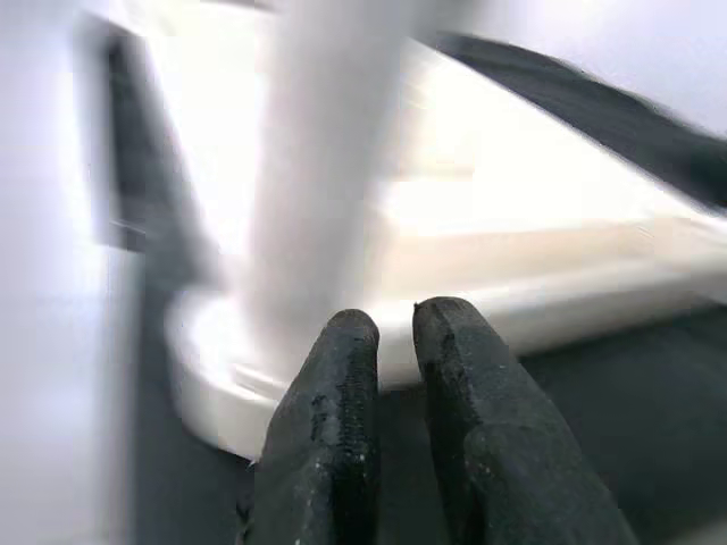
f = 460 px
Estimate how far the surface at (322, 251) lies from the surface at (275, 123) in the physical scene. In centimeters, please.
3.2 cm.
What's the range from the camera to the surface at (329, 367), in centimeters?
7.4 cm.
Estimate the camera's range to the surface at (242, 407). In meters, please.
0.129 m.
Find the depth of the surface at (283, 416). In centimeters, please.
6.7 cm.
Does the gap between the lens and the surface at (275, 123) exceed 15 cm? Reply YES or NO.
NO.
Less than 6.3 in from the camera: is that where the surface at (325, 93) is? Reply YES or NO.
YES.
